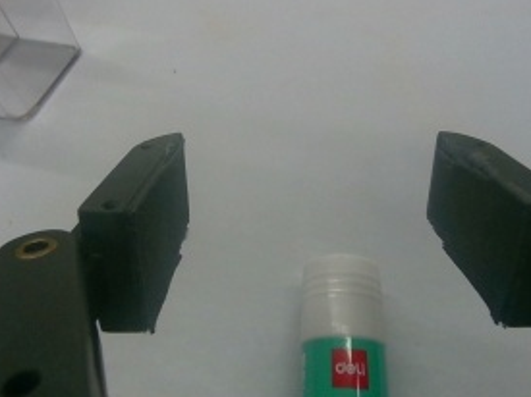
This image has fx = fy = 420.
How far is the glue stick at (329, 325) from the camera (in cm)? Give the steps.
Actual size ≈ 2.3 cm
Endpoints: (301, 327), (380, 324)
Size in pixels = √((380 - 301)² + (327 - 324)²) = 79 px
Distance from the camera = focal length · actual size / size in pixels = 420 · 2.3 / 79 = 12.2 cm
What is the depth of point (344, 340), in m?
0.119
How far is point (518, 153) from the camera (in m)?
0.190
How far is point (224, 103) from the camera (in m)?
0.211
